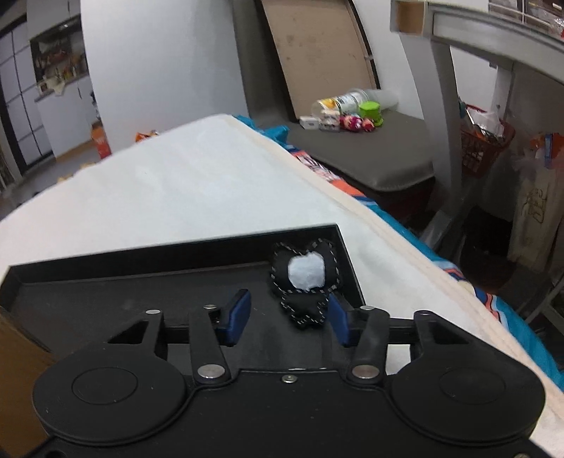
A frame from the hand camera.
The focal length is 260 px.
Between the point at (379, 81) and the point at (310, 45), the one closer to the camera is the point at (310, 45).
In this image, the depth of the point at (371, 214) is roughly 23.7 cm.
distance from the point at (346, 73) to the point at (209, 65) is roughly 89.2 cm
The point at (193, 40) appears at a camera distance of 100.6 cm.
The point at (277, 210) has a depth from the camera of 26.0 cm.
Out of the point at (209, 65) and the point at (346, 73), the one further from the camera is the point at (209, 65).
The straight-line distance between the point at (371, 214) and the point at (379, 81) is 62.7 cm.
